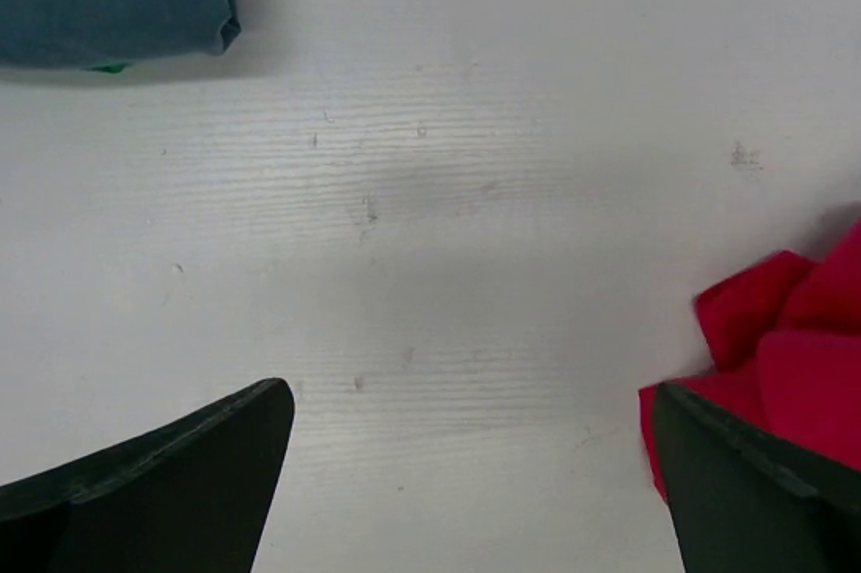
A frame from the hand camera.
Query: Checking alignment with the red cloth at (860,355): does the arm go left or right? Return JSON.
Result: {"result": "right"}
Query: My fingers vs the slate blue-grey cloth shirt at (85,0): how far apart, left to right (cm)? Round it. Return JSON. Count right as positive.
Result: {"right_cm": -13}
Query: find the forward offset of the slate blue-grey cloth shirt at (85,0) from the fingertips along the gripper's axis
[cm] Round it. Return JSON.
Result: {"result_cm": 13}
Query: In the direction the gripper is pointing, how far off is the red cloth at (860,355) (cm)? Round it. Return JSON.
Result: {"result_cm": 7}
